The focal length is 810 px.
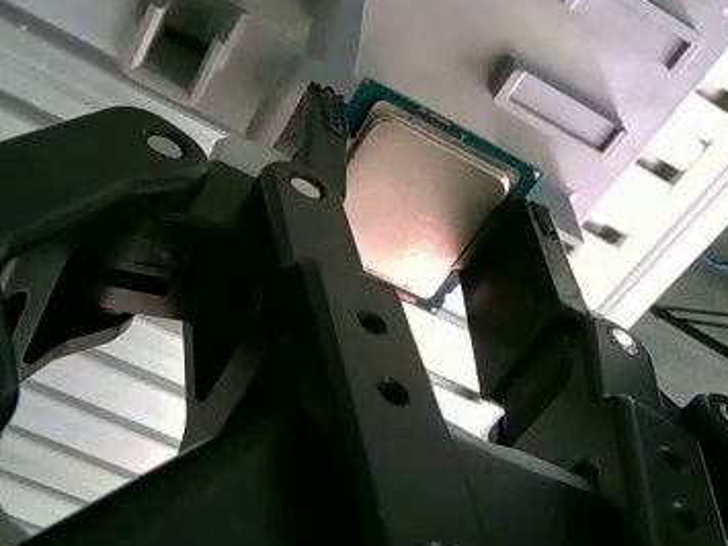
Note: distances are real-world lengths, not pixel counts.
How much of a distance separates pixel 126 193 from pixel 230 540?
0.046m

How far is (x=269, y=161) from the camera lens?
4.87 inches

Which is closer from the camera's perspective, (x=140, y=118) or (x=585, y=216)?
(x=140, y=118)

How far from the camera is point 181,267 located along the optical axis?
0.108 metres

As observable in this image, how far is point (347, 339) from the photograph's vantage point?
0.084m

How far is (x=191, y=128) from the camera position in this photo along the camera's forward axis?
0.361 meters

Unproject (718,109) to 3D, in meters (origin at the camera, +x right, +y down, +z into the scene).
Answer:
(0.155, -0.071, 0.351)

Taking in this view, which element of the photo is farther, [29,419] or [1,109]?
[29,419]

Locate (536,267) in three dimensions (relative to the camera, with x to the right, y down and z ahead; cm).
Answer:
(2.9, -0.1, 13.7)

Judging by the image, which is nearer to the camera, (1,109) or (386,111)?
(386,111)

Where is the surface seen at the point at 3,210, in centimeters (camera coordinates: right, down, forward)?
(-3.7, -0.6, 8.3)

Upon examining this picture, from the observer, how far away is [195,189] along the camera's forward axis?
107mm

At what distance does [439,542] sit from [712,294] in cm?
152.7

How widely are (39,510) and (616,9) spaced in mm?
444

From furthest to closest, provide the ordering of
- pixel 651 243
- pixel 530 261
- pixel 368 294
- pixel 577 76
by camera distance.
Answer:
pixel 651 243 → pixel 577 76 → pixel 530 261 → pixel 368 294

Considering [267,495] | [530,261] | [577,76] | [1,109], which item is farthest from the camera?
[1,109]

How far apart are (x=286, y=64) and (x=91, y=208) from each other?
258 mm

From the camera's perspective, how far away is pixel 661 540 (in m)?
0.081

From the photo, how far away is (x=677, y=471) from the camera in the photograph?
0.093 m

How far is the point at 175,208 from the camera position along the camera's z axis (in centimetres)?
10.4

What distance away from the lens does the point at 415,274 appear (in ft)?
0.519

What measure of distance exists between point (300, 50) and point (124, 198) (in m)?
0.251
